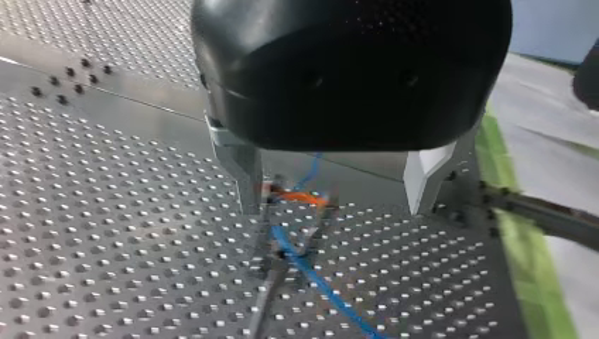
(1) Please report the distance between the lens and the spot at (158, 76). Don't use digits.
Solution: Fifty-seven centimetres
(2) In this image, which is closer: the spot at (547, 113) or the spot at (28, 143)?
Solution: The spot at (28, 143)
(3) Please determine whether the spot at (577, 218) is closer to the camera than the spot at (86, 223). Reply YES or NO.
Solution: NO
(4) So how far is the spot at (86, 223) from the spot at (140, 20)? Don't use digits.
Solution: Forty-six centimetres
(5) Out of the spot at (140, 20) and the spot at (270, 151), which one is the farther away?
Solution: The spot at (140, 20)
